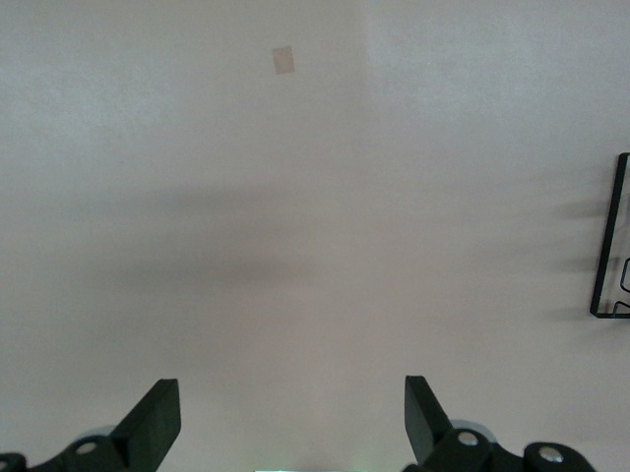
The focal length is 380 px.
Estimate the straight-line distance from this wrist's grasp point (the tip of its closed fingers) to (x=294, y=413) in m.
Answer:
0.495

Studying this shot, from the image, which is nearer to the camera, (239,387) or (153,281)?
(153,281)

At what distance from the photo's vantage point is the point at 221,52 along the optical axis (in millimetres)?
462

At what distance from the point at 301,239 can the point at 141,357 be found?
1.051 ft

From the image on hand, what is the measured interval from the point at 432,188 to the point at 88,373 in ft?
1.962

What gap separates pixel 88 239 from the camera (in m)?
0.540

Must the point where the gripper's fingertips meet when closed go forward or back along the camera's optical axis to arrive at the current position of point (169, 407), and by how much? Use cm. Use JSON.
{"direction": "back", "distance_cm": 2.3}

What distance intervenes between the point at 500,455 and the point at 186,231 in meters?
0.492

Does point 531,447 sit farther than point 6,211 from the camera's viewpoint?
No

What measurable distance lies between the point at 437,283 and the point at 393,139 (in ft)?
0.688

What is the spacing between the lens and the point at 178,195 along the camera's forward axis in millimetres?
515

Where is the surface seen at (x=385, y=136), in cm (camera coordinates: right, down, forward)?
(8.5, -13.2, 48.2)

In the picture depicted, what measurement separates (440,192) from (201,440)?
0.549 metres

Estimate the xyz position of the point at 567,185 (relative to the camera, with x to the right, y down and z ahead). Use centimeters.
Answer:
(32.2, -7.1, 48.9)

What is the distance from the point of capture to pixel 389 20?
0.444m

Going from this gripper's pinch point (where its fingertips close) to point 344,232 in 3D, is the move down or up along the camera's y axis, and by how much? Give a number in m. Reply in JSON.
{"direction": "up", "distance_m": 0.073}

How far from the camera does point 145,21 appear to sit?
0.456 meters

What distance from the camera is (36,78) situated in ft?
1.575

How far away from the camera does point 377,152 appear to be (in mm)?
488

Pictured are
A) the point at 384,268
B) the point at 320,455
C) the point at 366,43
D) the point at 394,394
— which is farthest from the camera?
the point at 320,455

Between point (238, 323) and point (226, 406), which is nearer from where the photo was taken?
point (238, 323)

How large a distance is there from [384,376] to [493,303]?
0.194 metres

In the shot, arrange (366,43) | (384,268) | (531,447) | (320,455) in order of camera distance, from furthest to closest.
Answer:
(320,455) → (384,268) → (366,43) → (531,447)

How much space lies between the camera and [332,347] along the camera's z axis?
57.1 cm

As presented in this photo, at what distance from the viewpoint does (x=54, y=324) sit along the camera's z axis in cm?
58.1

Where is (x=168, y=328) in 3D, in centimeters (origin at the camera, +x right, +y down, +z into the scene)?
(-22.6, 13.4, 57.5)

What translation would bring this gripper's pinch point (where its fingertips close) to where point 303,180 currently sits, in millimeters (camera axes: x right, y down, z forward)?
(-9, -141, 338)
